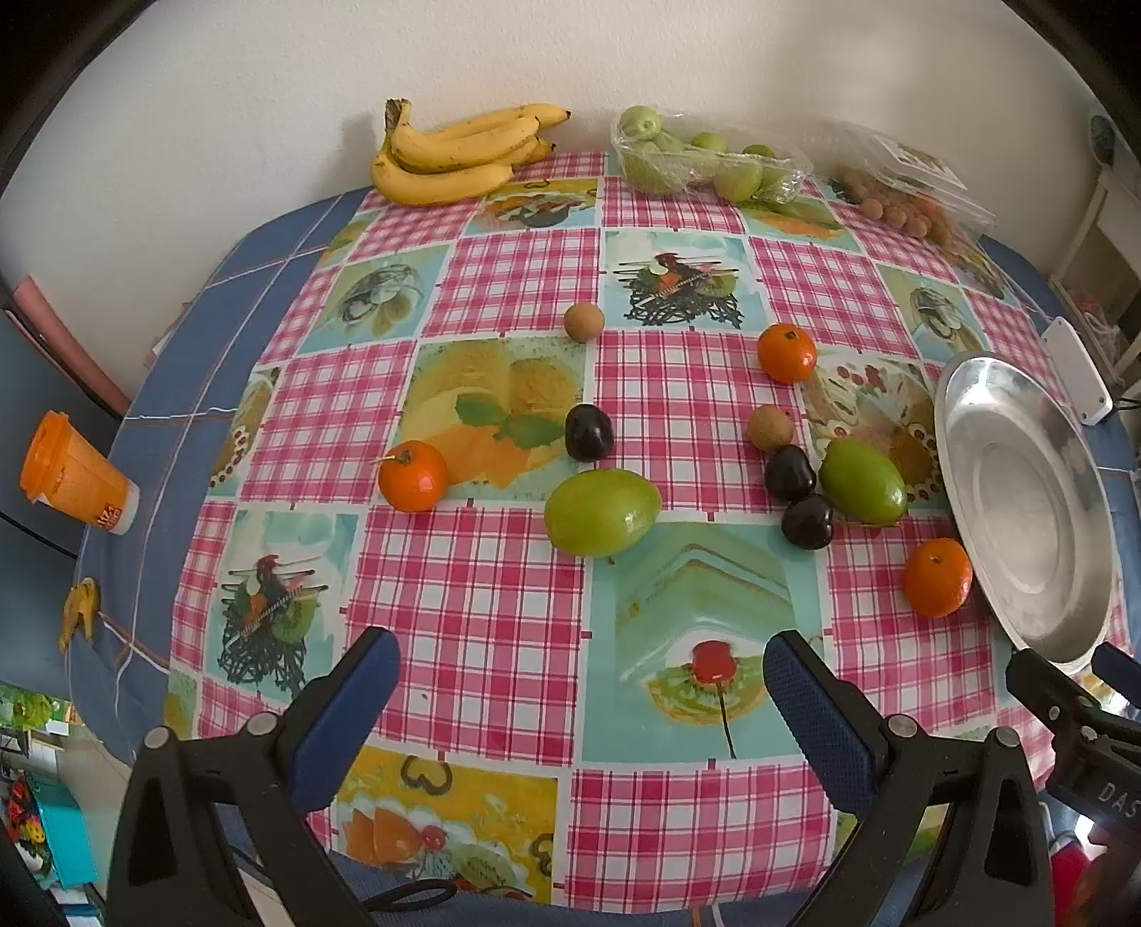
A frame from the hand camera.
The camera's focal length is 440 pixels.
Someone faces the lens and wants the green fruit at 596,513. Starting from the small orange fruit at 413,471, which way should they reach, their right or left?
=> left
Which way, left or right in the camera's view, would the green fruit at 596,513 move if kicked on the side turned away from the small orange fruit at 413,471?
=> left
